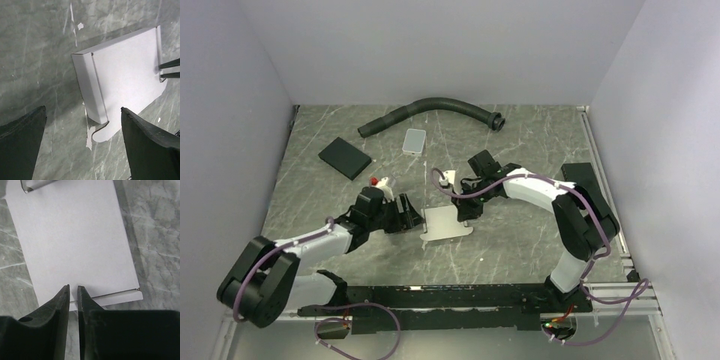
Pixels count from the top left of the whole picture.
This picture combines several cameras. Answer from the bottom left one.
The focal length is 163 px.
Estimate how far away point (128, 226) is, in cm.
16.4
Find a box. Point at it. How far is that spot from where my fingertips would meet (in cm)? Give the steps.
Where the fingertips would meet: at (73, 289), depth ≈ 14.9 cm
Box: at (75, 236), depth ≈ 15.1 cm
Forward = object depth - fingertip depth = 15.1 - 14.9 = 0.2 cm
Right of the fingertips ≈ 0.2 cm
Down from the fingertips ≈ -4.9 cm
Straight-line distance = √(forward² + right² + down²) = √(0.2² + 0.2² + (-4.9)²) = 4.9 cm
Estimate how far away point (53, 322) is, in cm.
7.0
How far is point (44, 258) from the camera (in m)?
0.162
